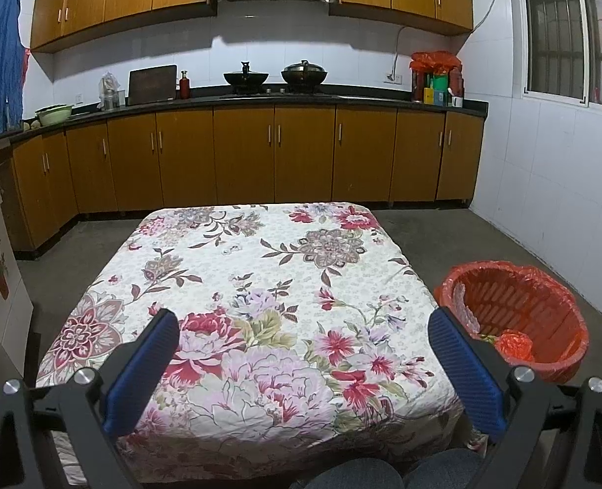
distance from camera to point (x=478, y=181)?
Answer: Around 2.03 m
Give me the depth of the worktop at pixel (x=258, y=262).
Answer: Around 0.52 m
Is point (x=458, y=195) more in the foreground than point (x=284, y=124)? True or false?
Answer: False
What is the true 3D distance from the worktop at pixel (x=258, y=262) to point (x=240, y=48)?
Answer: Around 2.13 m
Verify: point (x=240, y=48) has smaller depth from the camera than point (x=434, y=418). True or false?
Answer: False
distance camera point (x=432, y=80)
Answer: Around 2.01 m
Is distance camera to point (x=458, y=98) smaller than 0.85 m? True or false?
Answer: False
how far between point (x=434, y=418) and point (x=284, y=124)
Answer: Around 1.76 m
